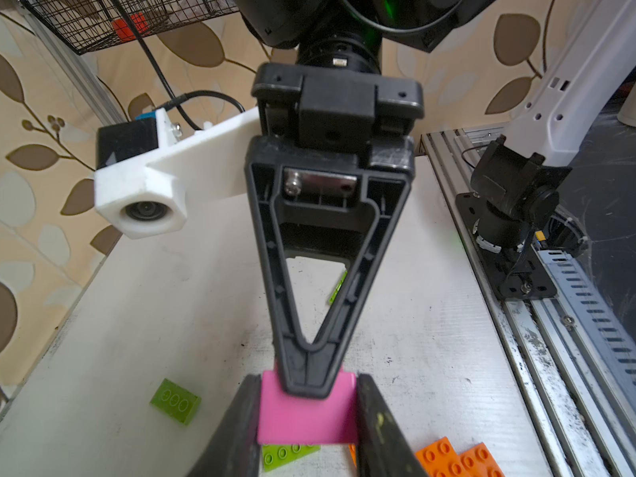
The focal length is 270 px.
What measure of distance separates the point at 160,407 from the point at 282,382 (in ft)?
1.171

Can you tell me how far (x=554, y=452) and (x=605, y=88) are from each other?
32.4cm

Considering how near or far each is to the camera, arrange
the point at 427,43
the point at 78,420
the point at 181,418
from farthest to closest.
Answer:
1. the point at 78,420
2. the point at 181,418
3. the point at 427,43

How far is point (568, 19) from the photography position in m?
0.485

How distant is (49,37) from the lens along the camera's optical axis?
500mm

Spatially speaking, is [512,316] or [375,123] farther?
[512,316]

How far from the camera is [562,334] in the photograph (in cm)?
32.2

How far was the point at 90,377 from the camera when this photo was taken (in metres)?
0.391

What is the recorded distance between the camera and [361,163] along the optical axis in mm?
111

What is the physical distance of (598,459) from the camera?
25.6 cm

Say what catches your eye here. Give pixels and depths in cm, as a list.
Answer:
- pink brick [307, 417]: 8.2 cm

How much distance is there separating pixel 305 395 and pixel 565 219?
1.662 ft

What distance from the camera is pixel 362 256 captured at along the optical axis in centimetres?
10.0

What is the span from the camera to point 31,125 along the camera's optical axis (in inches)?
18.61

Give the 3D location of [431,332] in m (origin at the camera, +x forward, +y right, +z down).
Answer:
(0.352, 0.147, 0.114)

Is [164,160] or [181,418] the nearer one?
[164,160]

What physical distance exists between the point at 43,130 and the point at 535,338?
2.824ft

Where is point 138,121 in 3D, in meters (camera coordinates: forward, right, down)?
(0.138, -0.095, -0.059)
